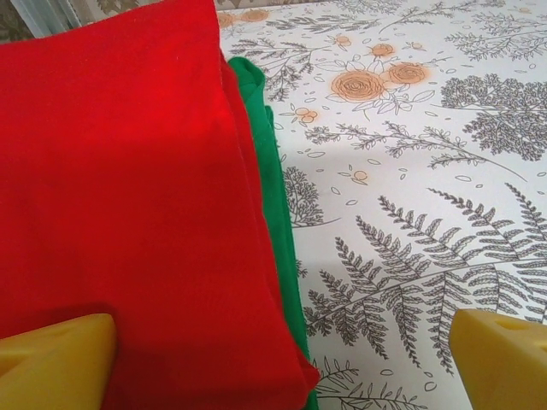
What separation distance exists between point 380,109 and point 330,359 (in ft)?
0.56

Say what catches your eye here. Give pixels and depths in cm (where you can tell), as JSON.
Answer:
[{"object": "green t-shirt", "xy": [267, 201]}, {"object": "red t-shirt", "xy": [112, 214], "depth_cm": 11.0}]

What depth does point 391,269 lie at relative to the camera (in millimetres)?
162

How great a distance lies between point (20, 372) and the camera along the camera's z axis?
6.3cm

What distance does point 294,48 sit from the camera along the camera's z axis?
29.6 centimetres

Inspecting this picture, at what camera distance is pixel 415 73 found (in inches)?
10.19

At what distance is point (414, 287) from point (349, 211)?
2.04 inches

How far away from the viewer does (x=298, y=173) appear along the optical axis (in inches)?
8.07

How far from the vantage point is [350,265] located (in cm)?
16.6

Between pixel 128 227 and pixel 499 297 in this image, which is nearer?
pixel 128 227

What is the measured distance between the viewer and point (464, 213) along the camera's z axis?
178mm

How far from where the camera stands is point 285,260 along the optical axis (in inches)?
6.01

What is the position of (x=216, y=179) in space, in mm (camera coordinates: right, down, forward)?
(-20, -9, 112)

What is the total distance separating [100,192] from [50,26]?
394 millimetres

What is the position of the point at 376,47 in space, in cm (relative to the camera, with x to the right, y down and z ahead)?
(8.6, -13.7, 28.5)

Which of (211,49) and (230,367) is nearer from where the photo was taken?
(230,367)

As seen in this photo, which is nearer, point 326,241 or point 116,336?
point 116,336

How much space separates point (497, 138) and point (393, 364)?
0.521 ft
